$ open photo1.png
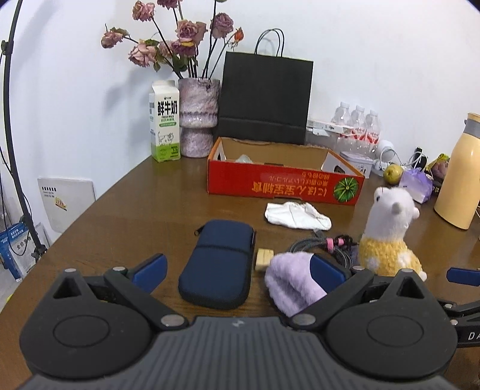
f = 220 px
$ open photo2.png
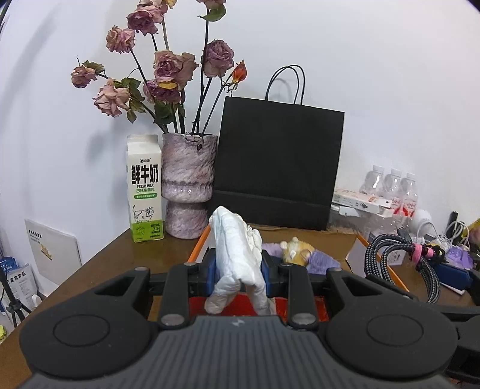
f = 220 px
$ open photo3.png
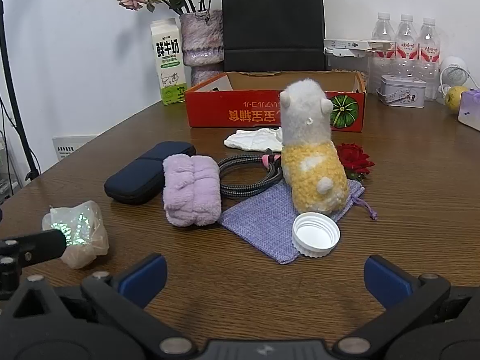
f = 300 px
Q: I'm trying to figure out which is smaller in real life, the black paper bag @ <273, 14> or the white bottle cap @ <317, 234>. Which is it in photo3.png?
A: white bottle cap
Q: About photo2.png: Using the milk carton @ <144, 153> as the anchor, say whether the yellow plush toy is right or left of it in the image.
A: right
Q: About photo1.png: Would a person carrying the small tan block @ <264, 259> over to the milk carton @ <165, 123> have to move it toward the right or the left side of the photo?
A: left
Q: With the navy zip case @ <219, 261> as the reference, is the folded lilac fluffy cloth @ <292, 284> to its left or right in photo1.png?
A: right
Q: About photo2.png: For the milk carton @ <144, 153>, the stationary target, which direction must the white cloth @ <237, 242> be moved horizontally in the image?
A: left
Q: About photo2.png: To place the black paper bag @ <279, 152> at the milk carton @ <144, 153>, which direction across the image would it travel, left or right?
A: left
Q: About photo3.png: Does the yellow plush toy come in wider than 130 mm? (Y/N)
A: N
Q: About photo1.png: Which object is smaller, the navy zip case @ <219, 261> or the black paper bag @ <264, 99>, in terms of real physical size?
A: navy zip case
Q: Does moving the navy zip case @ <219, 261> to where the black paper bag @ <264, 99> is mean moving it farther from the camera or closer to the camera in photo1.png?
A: farther
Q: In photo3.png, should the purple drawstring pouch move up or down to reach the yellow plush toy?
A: up
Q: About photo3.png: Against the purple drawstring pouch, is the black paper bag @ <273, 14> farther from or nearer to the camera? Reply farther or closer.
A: farther
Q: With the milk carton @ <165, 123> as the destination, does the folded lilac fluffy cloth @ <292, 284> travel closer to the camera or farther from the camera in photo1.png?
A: farther
